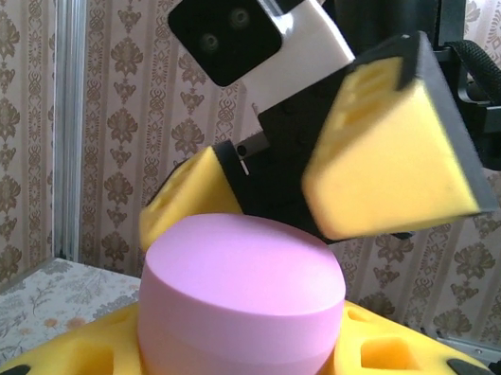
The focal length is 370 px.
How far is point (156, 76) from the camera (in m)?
0.716
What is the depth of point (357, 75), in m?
0.119
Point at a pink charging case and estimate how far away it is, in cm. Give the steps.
Location: (241, 292)
Edge pixels: (139, 313), (342, 313)
Apparent size = 342 - 139 = 203 px
Actual size ≈ 3.5 cm
Distance = focal length * actual size / apparent size = 370 * 3.5 / 203 = 6.4 cm
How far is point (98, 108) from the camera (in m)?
0.758
